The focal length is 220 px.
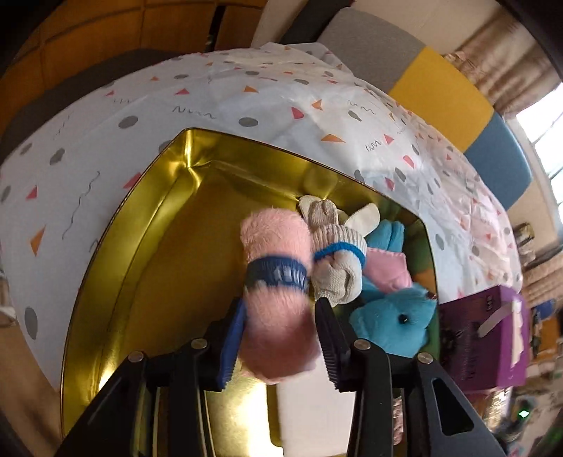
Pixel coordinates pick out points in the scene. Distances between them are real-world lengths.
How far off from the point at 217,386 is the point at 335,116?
0.398 m

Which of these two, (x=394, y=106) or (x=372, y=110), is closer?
(x=372, y=110)

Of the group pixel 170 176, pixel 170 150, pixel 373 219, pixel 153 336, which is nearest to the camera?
pixel 153 336

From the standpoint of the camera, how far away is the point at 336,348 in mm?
77

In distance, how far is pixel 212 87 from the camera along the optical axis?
0.918 feet

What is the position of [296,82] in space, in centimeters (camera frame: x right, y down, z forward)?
(3.3, -32.4, 33.9)

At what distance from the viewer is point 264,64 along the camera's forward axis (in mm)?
424

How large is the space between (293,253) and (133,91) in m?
0.410

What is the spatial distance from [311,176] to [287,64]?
52.0cm

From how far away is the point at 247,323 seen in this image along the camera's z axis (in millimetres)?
111

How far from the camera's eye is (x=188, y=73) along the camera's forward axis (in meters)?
0.307

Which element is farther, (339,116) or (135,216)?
(339,116)

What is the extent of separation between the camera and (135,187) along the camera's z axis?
0.409 ft

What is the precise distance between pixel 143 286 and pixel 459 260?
1.603ft

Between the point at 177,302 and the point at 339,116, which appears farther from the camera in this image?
the point at 339,116

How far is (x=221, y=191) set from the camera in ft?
0.670

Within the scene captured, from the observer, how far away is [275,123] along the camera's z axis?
0.280 metres

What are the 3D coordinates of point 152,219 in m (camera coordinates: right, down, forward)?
(-0.113, -0.023, 0.168)

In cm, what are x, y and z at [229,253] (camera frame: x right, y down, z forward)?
(-4.2, 0.7, 17.9)

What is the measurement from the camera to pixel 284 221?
0.469 feet

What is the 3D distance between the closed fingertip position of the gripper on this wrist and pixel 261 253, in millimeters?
32

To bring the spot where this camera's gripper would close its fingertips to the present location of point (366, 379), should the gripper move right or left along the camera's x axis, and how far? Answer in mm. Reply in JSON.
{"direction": "right", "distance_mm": 29}

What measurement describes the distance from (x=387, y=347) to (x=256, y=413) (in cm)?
11.2

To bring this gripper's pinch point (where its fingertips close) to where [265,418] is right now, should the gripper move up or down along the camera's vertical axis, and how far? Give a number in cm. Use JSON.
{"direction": "down", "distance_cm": 9.8}

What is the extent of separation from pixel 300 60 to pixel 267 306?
756 mm

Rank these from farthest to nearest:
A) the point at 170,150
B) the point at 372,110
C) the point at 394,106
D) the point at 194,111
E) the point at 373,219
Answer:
the point at 394,106
the point at 372,110
the point at 194,111
the point at 373,219
the point at 170,150

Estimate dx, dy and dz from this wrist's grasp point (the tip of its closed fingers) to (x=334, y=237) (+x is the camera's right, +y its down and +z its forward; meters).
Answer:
(0.041, -0.040, 0.028)
